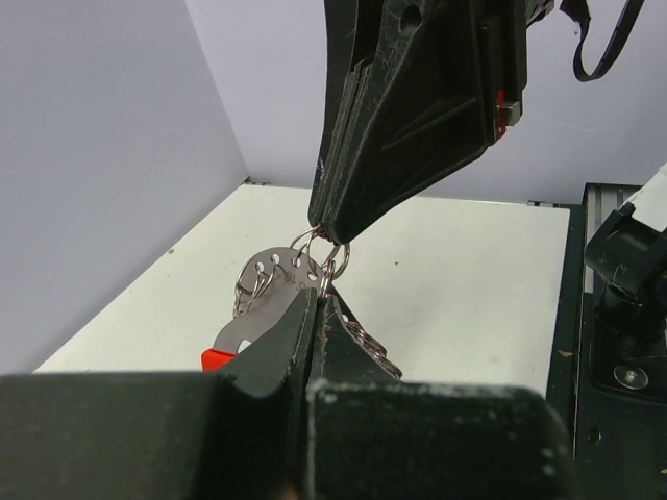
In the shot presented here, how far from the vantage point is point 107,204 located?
2.362ft

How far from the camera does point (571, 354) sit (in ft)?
1.556

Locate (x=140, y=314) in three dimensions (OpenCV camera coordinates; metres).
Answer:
(-0.324, 0.101, 0.692)

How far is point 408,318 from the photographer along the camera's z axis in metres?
0.562

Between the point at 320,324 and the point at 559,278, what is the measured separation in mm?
553

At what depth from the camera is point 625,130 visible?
2.025 ft

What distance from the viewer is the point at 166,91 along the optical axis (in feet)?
2.596

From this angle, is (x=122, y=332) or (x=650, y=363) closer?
(x=650, y=363)

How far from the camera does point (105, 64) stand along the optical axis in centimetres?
67.9

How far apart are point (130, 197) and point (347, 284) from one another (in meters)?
0.442

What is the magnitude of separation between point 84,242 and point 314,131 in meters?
0.486

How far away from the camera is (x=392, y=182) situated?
0.517 feet

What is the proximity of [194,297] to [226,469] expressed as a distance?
27.30 inches

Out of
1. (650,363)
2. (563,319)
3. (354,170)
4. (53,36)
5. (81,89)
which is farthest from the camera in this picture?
(81,89)

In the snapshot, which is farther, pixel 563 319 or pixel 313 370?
pixel 563 319

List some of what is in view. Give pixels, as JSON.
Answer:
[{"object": "keyring", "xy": [266, 286]}]

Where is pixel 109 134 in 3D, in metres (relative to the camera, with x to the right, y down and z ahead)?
(-0.384, -0.208, 0.704)

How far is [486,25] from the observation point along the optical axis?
0.474ft
